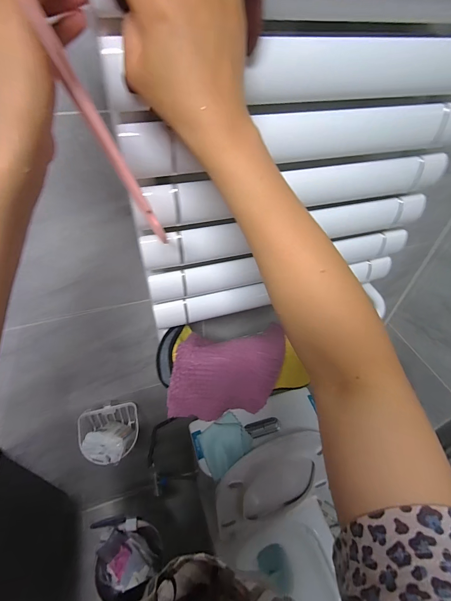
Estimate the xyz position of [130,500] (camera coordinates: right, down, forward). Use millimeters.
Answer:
(-386, 818, 1197)

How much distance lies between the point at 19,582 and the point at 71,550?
0.152 m

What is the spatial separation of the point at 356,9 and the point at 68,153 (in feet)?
1.231

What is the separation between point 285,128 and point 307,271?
0.223 metres

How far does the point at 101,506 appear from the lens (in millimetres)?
1145

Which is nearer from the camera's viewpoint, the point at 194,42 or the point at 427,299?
the point at 194,42

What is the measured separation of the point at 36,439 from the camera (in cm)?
73.1

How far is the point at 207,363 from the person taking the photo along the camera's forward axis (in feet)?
1.450

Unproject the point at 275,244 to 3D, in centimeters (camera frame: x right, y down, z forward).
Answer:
(3.8, -4.2, 22.2)

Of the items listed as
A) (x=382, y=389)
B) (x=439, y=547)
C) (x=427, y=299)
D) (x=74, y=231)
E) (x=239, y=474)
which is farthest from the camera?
(x=427, y=299)

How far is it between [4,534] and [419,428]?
1.313 m

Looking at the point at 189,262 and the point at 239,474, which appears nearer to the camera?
the point at 189,262

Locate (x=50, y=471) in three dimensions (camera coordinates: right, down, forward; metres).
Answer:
(-0.509, 0.498, 0.851)

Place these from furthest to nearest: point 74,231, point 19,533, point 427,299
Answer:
point 19,533
point 427,299
point 74,231

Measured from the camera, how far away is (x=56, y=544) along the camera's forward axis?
102.1 centimetres

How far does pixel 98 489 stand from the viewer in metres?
1.145

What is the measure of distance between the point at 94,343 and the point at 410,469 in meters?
0.560

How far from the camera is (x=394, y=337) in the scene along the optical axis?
0.906 m

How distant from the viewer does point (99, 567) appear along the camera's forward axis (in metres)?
0.911

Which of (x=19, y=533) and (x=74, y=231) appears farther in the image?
(x=19, y=533)

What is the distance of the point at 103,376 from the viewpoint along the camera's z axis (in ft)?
2.201

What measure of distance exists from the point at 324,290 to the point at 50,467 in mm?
973

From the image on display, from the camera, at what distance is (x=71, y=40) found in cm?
21.9
